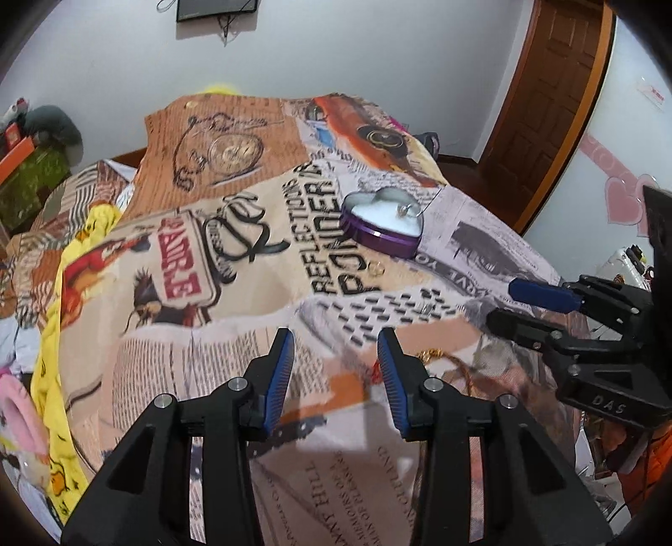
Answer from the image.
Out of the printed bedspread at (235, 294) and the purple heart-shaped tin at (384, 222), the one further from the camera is the purple heart-shaped tin.
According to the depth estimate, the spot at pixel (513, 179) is 160.0cm from the camera.
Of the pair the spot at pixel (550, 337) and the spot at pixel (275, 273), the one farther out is the spot at pixel (275, 273).
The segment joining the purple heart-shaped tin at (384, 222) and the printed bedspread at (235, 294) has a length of 17.7cm.
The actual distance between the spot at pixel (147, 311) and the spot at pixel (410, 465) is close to 24.8cm.
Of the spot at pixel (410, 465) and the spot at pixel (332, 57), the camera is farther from the spot at pixel (332, 57).
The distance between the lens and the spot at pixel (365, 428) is 14.2cm.
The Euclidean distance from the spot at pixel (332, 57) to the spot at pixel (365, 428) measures 157.6cm.
